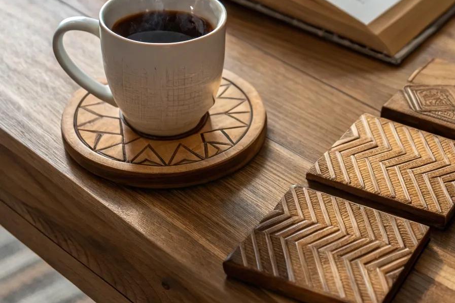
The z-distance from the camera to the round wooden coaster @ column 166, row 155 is 32.2 inches.
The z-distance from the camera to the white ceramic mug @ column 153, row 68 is 31.2 inches.
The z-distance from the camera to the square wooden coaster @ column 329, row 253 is 29.8 inches.
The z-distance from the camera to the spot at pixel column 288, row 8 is 39.2 inches.
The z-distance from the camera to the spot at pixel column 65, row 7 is 39.0 inches.
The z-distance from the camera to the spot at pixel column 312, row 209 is 30.9 inches.
